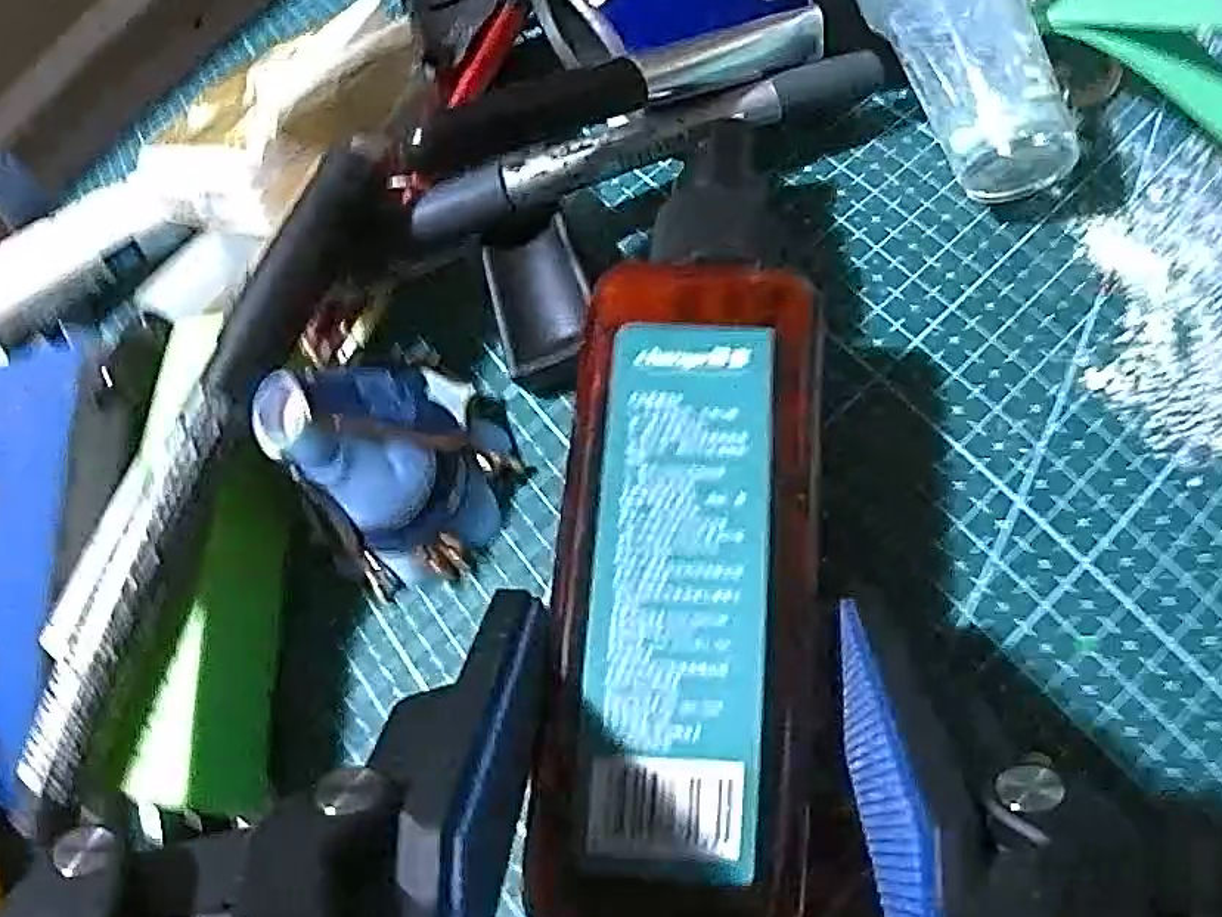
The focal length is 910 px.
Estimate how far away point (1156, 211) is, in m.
0.165
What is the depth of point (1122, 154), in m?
0.173
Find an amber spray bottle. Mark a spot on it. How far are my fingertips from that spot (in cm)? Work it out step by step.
Where the fingertips would meet: at (691, 626), depth ≈ 13.1 cm
Amber spray bottle: at (682, 687), depth ≈ 10.7 cm
Forward = object depth − fingertip depth = 10.7 − 13.1 = -2.4 cm
Right of the fingertips ≈ -0.1 cm
Down from the fingertips ≈ 0.2 cm
Total distance = √(forward² + right² + down²) = √((-2.4)² + (-0.1)² + 0.2²) = 2.4 cm
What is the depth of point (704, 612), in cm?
11.2
